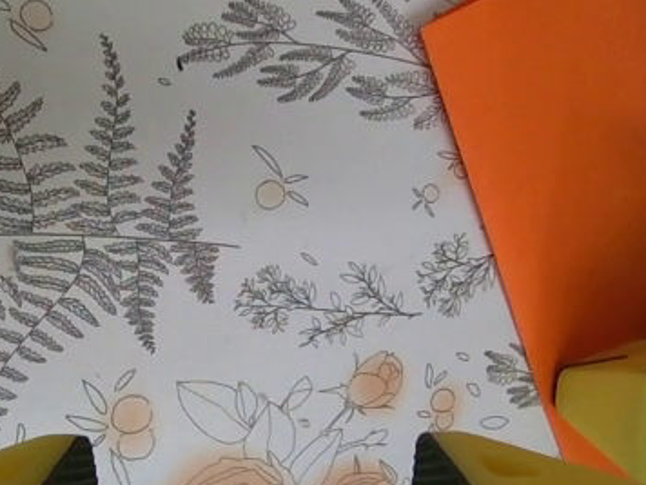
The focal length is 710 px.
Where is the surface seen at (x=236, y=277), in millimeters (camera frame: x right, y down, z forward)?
(-23, 9, 187)

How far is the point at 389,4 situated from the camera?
0.655ft

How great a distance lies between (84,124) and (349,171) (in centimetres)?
7.5

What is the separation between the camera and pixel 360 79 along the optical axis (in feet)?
0.650

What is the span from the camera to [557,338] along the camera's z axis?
0.244 m

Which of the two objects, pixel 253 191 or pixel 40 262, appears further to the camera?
pixel 253 191

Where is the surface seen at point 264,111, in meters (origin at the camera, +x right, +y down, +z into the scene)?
(-0.016, -0.035, 0.185)

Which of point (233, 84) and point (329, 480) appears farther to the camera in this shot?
point (329, 480)

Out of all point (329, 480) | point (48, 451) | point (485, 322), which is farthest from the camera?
point (485, 322)

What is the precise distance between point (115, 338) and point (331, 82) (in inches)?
3.51

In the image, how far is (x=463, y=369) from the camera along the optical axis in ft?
0.751

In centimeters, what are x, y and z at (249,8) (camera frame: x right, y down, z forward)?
(-1.9, -6.1, 18.0)

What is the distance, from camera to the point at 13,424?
6.43 inches

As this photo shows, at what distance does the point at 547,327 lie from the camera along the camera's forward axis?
0.793ft

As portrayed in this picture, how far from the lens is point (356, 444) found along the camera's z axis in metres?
0.213

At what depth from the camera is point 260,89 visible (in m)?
0.184

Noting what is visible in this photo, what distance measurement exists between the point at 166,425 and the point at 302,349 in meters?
0.043

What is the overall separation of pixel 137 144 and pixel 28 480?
4.24 inches

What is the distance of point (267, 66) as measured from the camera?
0.184 meters

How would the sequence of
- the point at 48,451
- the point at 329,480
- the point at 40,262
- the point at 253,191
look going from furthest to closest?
the point at 329,480 → the point at 253,191 → the point at 40,262 → the point at 48,451

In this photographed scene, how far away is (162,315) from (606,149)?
15.5 centimetres

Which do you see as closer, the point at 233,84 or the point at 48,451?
the point at 48,451

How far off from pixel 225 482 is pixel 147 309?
54 millimetres
